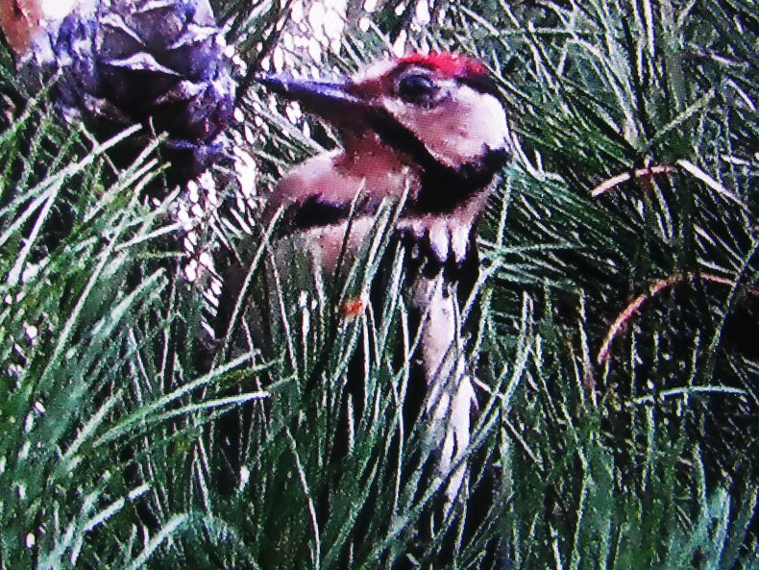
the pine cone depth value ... 35 cm
